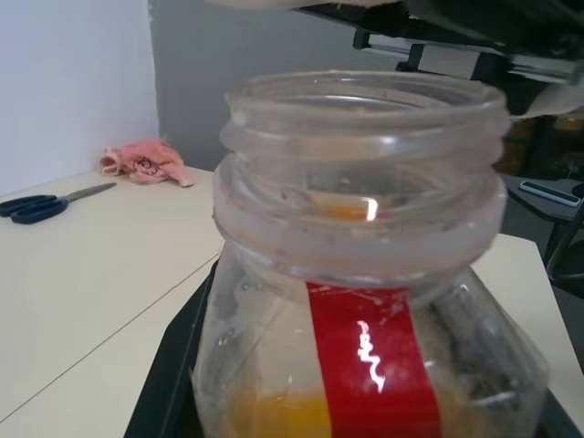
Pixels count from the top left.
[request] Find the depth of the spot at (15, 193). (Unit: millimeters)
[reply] Roughly 580 millimeters from the viewpoint.
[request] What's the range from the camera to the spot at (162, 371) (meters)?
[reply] The depth is 0.063 meters.
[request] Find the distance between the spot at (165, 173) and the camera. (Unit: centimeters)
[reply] That's 67.5 centimeters.
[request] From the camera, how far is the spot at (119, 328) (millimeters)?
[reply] 329 millimeters from the camera.
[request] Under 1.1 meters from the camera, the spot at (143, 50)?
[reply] Yes
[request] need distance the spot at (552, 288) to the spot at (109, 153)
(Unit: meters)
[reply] That's roughly 0.751 meters.
